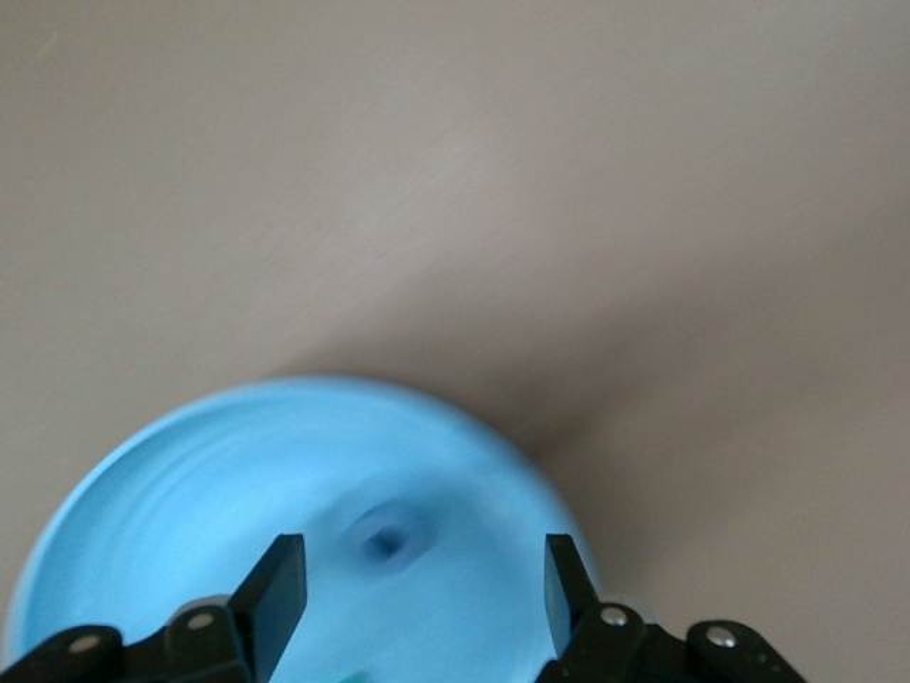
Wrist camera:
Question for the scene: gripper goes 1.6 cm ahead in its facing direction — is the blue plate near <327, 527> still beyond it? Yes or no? yes
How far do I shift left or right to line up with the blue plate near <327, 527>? 3.8 cm to the left
